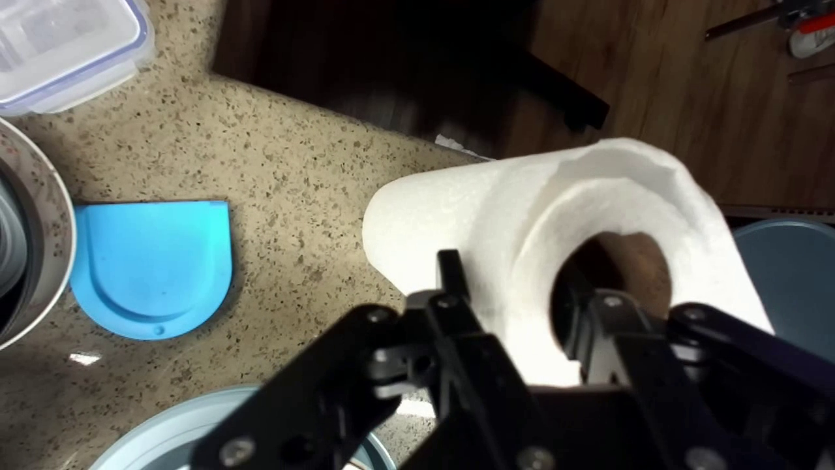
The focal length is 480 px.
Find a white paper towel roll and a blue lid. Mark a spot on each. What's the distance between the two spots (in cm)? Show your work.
White paper towel roll: at (566, 198), depth ≈ 15.3 cm
Blue lid: at (152, 269), depth ≈ 35.9 cm
Offset across the image ≈ 25.1 cm
Depth offset = 35.9 - 15.3 = 20.6 cm
Straight-line distance = √(offset across the image² + depth offset²) = √(25.1² + 20.6²) = 32.5 cm
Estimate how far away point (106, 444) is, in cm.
36.6
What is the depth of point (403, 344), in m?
0.117
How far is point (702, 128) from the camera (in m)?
1.583
